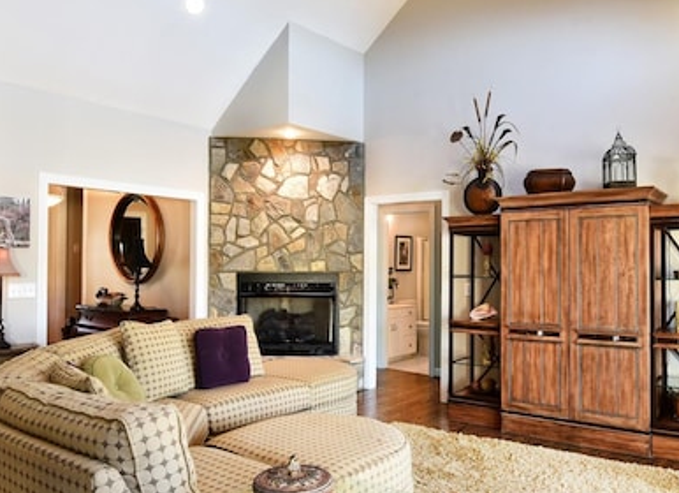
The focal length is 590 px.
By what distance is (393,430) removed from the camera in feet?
10.1

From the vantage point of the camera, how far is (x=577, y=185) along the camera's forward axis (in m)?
5.17

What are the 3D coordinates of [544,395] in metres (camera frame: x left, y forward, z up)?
(-1.63, 4.67, -1.18)

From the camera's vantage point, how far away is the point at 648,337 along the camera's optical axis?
422cm

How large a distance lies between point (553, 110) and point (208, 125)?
11.5 ft

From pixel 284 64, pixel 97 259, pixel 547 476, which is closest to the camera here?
pixel 547 476

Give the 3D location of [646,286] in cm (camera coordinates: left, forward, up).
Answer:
(-224, 424, -29)

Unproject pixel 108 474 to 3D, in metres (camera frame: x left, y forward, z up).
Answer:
(0.68, 1.77, -0.67)

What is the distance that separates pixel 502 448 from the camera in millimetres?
4318

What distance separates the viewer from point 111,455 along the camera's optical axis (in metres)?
1.82

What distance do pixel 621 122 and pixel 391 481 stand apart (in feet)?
12.5

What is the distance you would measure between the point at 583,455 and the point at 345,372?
1832 millimetres

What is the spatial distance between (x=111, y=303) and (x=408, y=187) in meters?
3.74

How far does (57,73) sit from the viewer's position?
4995 mm

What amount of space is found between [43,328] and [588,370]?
4.48m

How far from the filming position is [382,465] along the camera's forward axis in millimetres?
2643

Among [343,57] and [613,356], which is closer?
[613,356]

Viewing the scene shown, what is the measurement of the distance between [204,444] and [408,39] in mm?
4782

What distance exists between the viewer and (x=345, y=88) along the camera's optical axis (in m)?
6.47

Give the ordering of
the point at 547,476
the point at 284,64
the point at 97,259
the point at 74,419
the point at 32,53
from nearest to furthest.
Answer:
1. the point at 74,419
2. the point at 547,476
3. the point at 32,53
4. the point at 284,64
5. the point at 97,259

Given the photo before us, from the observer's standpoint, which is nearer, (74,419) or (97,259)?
(74,419)

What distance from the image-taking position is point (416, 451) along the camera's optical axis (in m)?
4.23

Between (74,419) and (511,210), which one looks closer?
(74,419)
